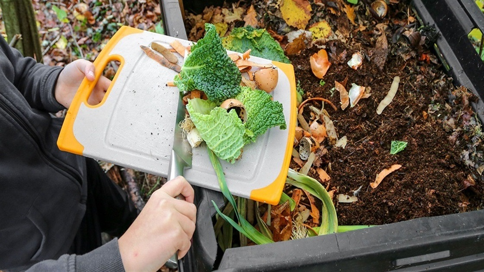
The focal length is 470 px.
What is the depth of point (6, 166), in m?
0.775
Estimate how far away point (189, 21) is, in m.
1.058
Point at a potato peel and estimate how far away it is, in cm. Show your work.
Pixel: (383, 175)
Edge pixels: (370, 186), (400, 164)
Size in the image = √((400 - 370)² + (186 - 164)²) = 37 px
Actual size ≈ 7.0 cm
Distance = focal length × actual size / size in the image = 470 × 7.0 / 37 = 88.9 cm
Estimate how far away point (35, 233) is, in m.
0.841
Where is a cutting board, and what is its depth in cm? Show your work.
Pixel: (154, 123)
Edge pixels: (76, 94), (289, 159)
Size in the image = √((289 - 76)² + (159 - 94)²) = 223 px
Actual size ≈ 36.1 cm
Distance = focal length × actual size / size in the image = 470 × 36.1 / 223 = 76.1 cm
